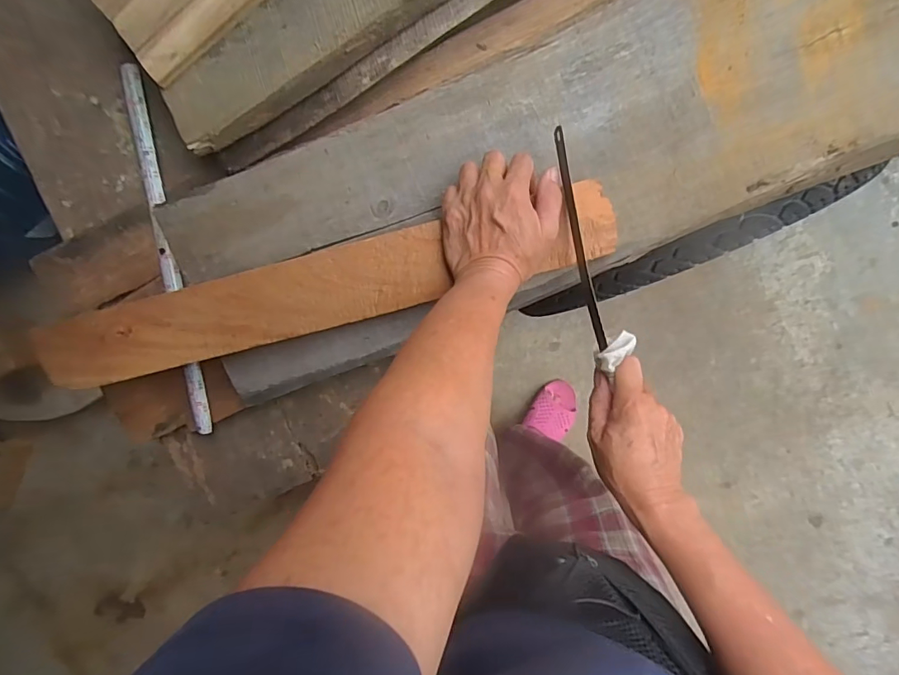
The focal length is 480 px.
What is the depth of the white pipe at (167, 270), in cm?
50.7
